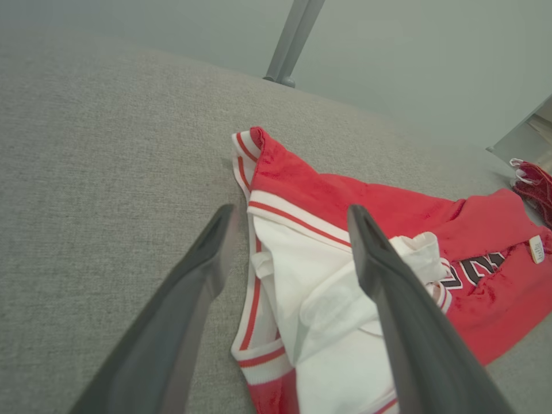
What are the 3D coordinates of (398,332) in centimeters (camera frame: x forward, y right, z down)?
(6.5, 2.9, 3.0)

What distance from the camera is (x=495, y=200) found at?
316 mm

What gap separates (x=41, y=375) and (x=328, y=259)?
0.149m

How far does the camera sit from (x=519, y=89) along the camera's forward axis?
0.879m

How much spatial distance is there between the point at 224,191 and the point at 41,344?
129 mm

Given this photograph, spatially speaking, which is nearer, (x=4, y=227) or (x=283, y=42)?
(x=4, y=227)

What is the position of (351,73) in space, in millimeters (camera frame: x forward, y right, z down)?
(739, 209, -365)

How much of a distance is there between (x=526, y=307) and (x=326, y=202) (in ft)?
0.740

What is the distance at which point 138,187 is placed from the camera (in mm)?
183

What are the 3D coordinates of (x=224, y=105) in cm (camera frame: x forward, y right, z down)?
(28.0, -5.1, -10.3)

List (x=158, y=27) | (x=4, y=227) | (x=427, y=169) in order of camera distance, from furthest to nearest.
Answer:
(x=158, y=27)
(x=427, y=169)
(x=4, y=227)

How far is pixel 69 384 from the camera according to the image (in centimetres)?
11.7

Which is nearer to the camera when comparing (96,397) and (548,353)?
(96,397)

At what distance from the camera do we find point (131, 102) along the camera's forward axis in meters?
0.232

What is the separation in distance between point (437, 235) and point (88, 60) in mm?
356

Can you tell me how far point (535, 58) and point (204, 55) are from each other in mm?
998

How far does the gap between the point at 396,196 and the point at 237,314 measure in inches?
7.26

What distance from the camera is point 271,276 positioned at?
161 mm

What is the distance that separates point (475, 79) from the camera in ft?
2.710

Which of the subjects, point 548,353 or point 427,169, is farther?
point 427,169

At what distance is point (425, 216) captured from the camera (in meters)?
0.262

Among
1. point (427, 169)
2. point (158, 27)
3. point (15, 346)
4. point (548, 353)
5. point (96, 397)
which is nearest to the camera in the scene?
point (96, 397)

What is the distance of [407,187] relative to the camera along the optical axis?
12.21 inches
